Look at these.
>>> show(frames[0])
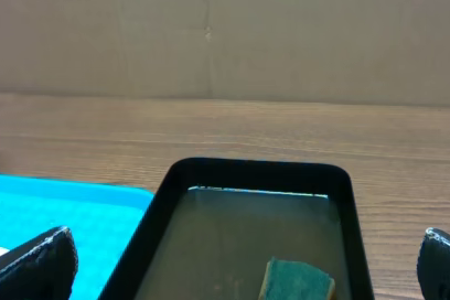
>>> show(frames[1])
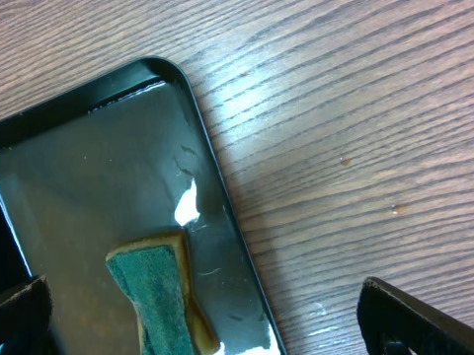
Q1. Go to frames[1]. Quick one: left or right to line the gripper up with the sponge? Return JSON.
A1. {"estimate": "left"}

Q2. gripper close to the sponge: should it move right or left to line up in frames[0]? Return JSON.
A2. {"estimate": "right"}

